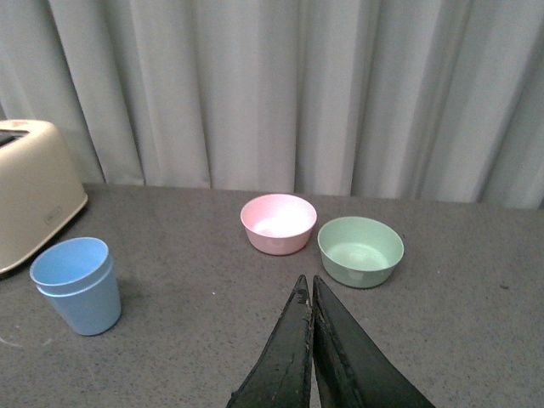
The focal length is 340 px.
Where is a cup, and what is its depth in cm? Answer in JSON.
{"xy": [93, 295], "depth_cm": 36.0}
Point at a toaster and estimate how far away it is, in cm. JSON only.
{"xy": [42, 193], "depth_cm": 51.8}
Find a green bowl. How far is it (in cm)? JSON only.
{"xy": [361, 250], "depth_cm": 52.3}
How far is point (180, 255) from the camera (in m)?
0.521
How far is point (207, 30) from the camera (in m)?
0.535
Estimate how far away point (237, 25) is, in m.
0.517
